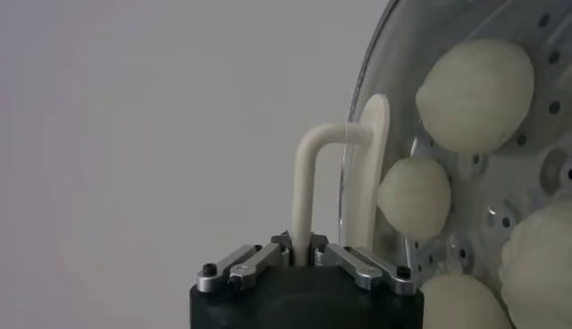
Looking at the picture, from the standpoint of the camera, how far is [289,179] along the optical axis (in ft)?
1.77

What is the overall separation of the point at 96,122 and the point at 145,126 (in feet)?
0.30

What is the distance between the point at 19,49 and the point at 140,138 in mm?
256

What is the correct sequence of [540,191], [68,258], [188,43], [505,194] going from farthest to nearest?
[68,258] → [188,43] → [505,194] → [540,191]

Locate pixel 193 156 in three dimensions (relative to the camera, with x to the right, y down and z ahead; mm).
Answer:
(-167, -24, 532)

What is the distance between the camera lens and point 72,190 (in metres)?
0.54

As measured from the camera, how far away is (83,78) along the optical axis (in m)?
0.52

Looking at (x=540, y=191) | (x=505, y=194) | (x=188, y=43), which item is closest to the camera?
(x=540, y=191)

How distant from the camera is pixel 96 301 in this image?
1.853 ft

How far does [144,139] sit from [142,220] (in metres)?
0.15

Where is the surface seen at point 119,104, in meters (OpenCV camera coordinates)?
(-0.299, -0.117, 0.525)

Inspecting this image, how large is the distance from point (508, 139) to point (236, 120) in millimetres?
406

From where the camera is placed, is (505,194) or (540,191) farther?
(505,194)

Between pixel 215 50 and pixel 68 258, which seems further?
pixel 68 258

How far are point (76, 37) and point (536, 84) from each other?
642 mm

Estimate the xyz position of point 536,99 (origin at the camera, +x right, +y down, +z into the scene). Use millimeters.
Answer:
(160, -44, 187)

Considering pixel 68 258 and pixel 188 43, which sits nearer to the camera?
pixel 188 43

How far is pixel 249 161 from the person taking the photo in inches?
20.93

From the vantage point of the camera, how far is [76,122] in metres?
0.53

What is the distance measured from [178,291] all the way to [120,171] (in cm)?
24.9

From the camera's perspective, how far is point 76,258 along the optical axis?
1.825 feet

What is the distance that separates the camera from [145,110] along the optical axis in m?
0.53

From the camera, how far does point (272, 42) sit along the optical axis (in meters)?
0.51
